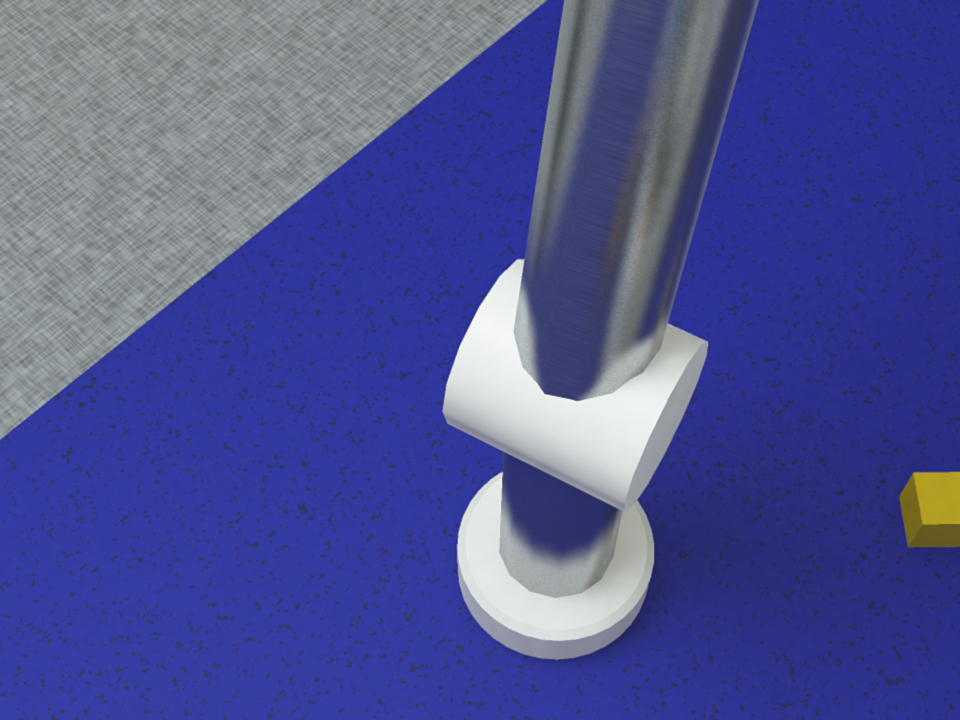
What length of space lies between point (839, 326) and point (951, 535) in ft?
0.464

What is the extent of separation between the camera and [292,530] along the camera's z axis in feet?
2.556

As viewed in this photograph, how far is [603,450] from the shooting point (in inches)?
22.12

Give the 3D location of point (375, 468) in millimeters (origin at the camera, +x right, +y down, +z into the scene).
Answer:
(-56, 58, 798)

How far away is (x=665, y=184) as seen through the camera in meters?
0.472

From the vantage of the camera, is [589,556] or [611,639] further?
[611,639]

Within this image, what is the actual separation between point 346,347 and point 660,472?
0.620ft

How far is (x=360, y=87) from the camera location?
7.065 ft

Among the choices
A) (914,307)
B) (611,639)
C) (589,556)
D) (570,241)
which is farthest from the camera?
(914,307)

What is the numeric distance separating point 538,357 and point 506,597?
20.6 centimetres

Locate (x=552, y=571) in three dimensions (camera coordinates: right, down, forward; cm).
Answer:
(3.4, 9.9, 69.6)

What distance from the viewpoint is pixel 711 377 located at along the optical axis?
82.7 centimetres

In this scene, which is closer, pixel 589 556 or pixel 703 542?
pixel 589 556

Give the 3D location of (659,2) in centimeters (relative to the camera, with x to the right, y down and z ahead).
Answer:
(5.0, -10.0, 41.5)

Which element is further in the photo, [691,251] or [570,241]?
[691,251]

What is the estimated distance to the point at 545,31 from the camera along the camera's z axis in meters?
0.957

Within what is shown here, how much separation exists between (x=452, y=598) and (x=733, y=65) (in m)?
0.388

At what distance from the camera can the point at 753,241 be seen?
874mm

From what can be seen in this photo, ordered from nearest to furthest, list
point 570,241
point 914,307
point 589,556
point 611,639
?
point 570,241, point 589,556, point 611,639, point 914,307

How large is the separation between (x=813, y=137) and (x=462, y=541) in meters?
0.358

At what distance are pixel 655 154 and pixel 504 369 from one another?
5.31 inches

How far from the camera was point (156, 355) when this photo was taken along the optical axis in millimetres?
833

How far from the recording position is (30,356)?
6.302 feet
